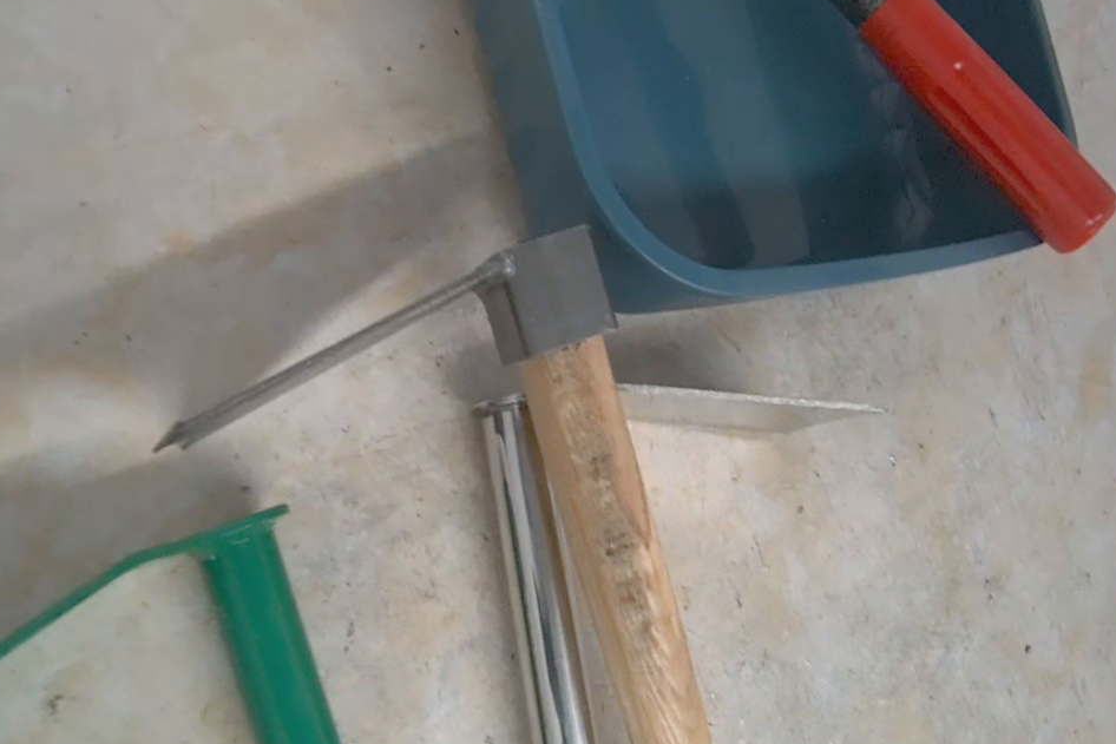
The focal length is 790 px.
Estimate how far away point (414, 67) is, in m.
0.29
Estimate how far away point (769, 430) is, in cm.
32.6
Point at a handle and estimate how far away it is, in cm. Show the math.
Location: (956, 80)
Edge pixels: (884, 0), (1096, 233)
Size in the image = √((1096 - 884)² + (233 - 0)²) = 315 px
True size ≈ 10.7 cm
Depth = focal length × true size / size in the image = 790 × 10.7 / 315 = 26.8 cm
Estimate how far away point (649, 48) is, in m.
0.33
